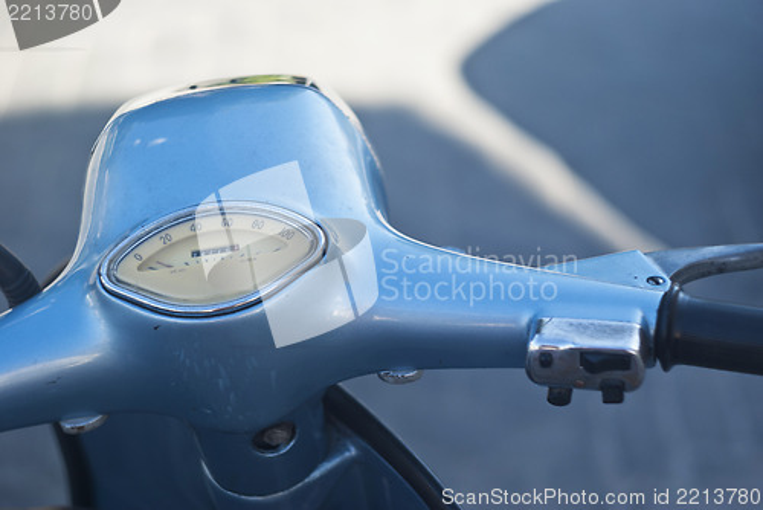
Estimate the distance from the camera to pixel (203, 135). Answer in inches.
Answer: It's about 35.2 in away.
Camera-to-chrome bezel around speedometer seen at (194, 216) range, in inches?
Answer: Somewhere near 33.5 in.
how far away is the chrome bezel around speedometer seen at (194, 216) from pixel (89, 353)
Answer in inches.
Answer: Roughly 3.5 in in a straight line.
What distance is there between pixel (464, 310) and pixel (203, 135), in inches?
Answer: Straight line: 7.1 in.
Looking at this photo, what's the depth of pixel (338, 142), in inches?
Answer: It's about 35.9 in away.
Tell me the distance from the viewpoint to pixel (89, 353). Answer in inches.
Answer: That's 32.4 in.
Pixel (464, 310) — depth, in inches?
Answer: It's about 32.2 in away.
